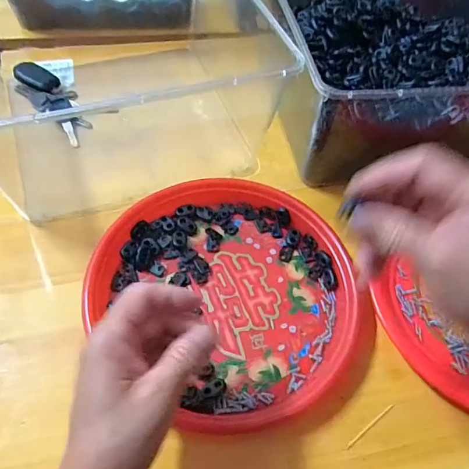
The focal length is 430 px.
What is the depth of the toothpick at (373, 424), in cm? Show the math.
Edge pixels: (346, 448), (393, 404)
Physical span ≈ 5.3 cm
Apparent span = √((393 − 346)² + (448 − 404)²) = 64 px
Depth = focal length × physical span ÷ apparent span = 430 × 5.3 ÷ 64 = 35.6 cm
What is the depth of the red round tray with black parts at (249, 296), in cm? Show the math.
Edge pixels: (82, 305), (360, 305)
Physical span ≈ 25.5 cm
Apparent span = 360 − 82 = 278 px
Depth = focal length × physical span ÷ apparent span = 430 × 25.5 ÷ 278 = 39.4 cm
